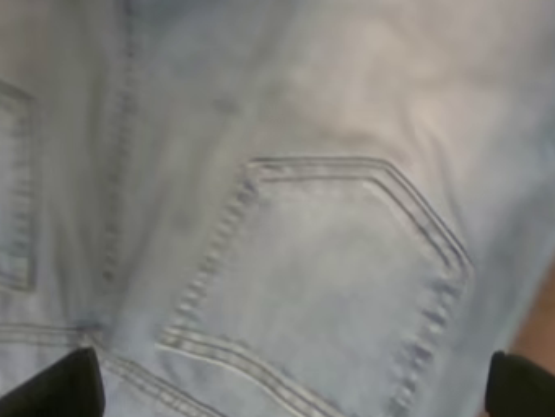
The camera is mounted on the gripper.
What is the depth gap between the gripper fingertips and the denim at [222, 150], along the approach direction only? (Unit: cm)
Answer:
Estimated 19.2 cm.
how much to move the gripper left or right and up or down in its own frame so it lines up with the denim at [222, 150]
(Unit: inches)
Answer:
Go 1.8 in left and 1.2 in down.
